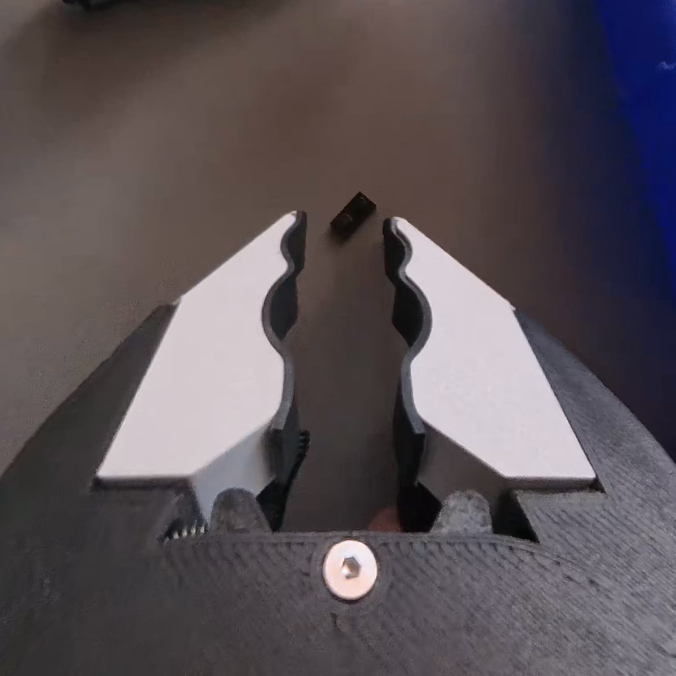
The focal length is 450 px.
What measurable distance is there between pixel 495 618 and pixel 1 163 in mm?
213

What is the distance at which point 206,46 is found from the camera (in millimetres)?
165

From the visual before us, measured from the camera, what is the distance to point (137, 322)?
0.161 meters

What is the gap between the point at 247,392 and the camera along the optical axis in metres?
0.079

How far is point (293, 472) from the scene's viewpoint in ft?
0.499

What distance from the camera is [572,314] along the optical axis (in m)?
0.146

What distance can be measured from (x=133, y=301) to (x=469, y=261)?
0.391 feet

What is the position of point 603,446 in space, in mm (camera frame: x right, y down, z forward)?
(41, 16, 72)

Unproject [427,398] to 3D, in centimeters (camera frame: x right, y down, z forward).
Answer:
(1.5, 0.9, 7.8)

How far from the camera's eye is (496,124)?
15.2 centimetres

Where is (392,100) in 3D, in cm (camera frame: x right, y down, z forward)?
(2.1, -9.0, 15.6)

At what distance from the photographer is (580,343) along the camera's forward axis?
14.6cm

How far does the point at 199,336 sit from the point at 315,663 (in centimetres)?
5.6

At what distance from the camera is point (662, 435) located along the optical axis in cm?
14.2

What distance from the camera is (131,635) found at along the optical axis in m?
0.052
